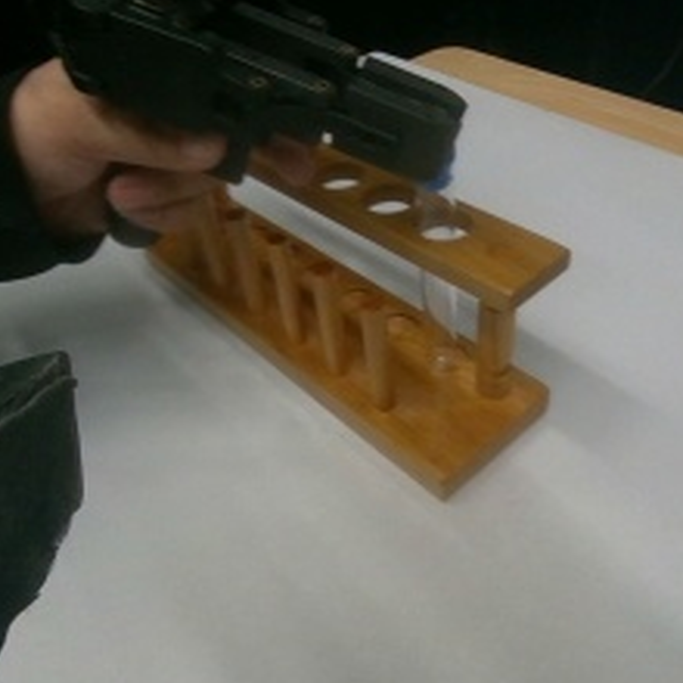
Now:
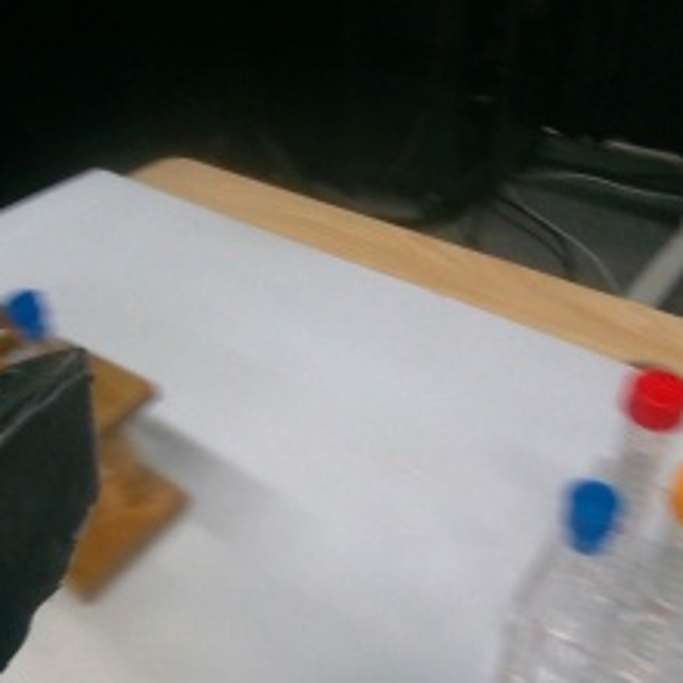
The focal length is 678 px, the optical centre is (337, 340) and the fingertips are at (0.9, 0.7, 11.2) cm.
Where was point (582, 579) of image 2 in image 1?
out of view
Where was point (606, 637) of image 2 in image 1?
out of view
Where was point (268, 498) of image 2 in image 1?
[633, 409]
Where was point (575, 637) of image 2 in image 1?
out of view
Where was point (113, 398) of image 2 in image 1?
[527, 265]
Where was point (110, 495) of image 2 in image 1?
[465, 381]
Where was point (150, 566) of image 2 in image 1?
[510, 467]
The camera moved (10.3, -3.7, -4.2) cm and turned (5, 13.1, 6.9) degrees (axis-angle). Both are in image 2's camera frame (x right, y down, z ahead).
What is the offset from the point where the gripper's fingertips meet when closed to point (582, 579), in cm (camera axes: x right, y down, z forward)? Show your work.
Same point in image 1: out of view, so can't triangulate
Depth by eye ≈ 22.8 cm
Right of the camera = (x − centre x) × depth ÷ focal length = (582 − 337) × 22.8 ÷ 678 = 8.2 cm
Down from the camera = (y − centre y) × depth ÷ focal length = (579 − 340) × 22.8 ÷ 678 = 8.0 cm
From the fingertips = (right, down, depth) − fingertips = (8.2, 8.0, 22.8) − (0.9, 0.7, 11.2) = (7.3, 7.3, 11.6) cm
Would the fingertips close on that exact spot? no
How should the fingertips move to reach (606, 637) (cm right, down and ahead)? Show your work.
Same point in image 1: out of view, so can't triangulate
Depth by eye ≈ 22.8 cm
Right of the camera ≈ 9.2 cm
Down from the camera ≈ 10.1 cm
From the fingertips = (right, down, depth) − fingertips = (9.2, 10.1, 22.8) − (0.9, 0.7, 11.2) = (8.3, 9.4, 11.6) cm
Would the fingertips close on that exact spot? no
